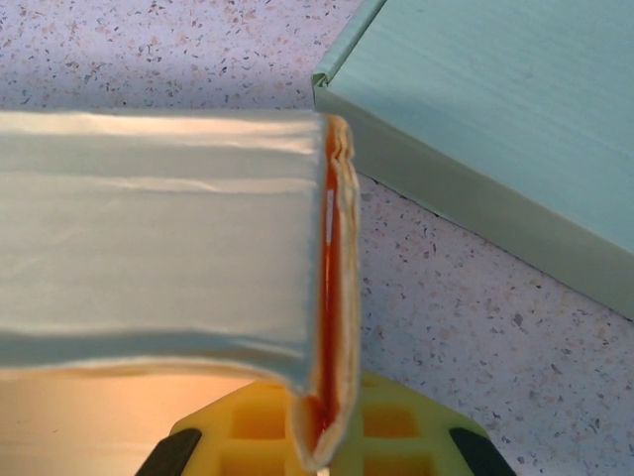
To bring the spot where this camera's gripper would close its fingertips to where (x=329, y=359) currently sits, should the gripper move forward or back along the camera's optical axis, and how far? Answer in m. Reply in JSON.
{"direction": "back", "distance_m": 0.018}

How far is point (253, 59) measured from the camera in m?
0.17

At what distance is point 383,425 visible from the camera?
72 millimetres

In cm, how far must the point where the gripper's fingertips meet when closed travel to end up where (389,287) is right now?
6.1

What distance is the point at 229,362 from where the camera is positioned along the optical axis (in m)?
0.07

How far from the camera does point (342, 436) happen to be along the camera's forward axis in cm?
6.1

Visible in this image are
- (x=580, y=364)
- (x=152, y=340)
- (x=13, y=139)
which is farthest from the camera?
(x=580, y=364)

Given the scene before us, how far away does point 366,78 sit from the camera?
118 millimetres

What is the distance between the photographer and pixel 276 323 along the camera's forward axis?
74 mm

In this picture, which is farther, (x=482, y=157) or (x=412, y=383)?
(x=412, y=383)

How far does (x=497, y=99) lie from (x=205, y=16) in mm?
135

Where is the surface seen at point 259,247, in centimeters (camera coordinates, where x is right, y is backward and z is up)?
(-1.2, -8.0, -0.1)

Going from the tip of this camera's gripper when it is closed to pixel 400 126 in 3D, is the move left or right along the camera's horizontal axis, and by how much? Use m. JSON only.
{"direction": "right", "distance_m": 0.023}

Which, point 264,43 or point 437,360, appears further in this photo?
point 264,43

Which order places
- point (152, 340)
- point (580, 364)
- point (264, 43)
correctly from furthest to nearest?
1. point (264, 43)
2. point (580, 364)
3. point (152, 340)

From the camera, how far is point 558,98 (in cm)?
11.3

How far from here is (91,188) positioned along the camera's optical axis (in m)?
0.09

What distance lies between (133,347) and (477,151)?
101 mm

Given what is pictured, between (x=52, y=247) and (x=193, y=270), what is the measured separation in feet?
0.11

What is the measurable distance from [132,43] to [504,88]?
0.16 m

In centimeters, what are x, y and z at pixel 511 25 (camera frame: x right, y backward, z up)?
(6.0, -11.8, 6.7)

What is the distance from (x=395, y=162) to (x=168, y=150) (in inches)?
2.89

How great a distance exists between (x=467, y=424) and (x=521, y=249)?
0.297ft

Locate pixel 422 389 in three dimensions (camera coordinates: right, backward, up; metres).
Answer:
(0.037, -0.138, -0.053)

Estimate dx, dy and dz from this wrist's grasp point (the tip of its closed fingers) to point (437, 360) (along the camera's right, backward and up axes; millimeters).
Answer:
(42, -47, -8)

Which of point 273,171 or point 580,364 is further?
point 580,364

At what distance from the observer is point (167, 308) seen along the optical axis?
0.250 feet
